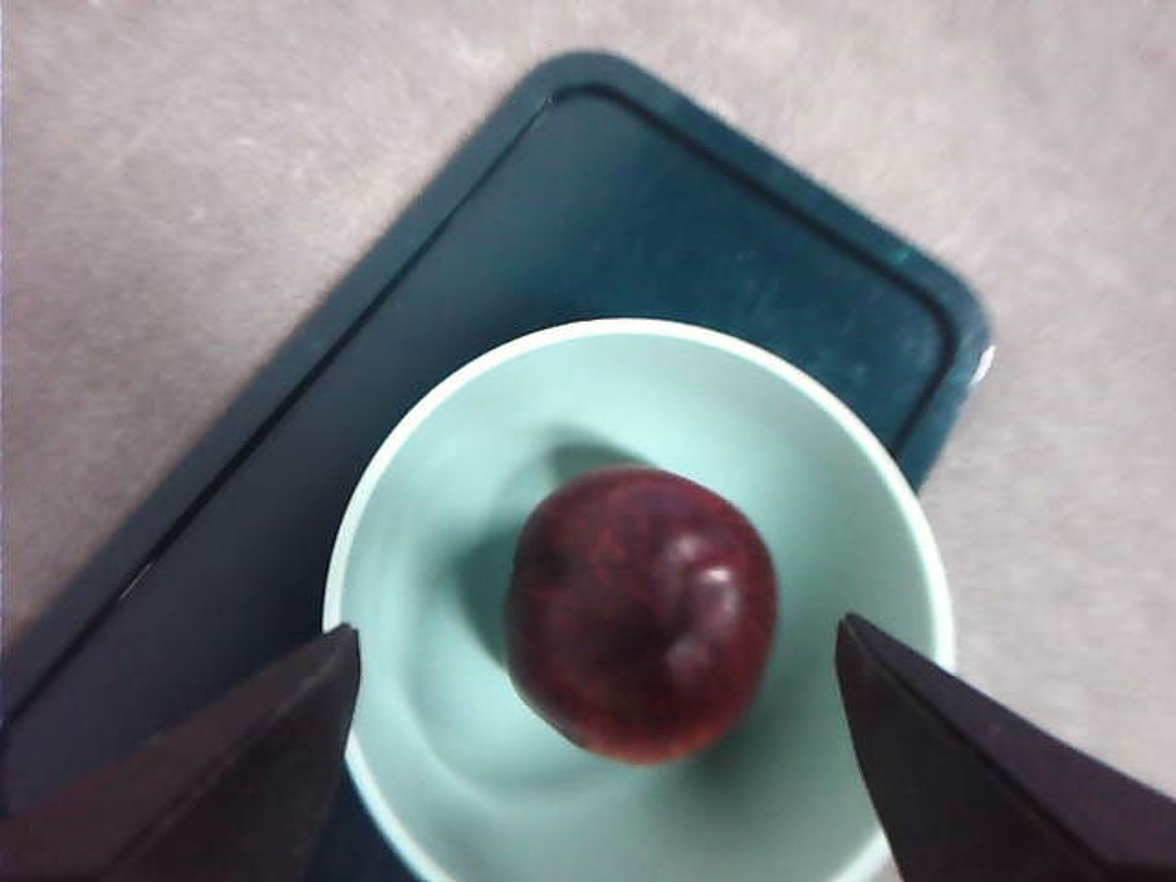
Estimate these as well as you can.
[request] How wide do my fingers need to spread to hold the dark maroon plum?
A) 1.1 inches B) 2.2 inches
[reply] B
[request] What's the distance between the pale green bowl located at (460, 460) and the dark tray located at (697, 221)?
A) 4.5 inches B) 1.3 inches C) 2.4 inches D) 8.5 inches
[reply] A
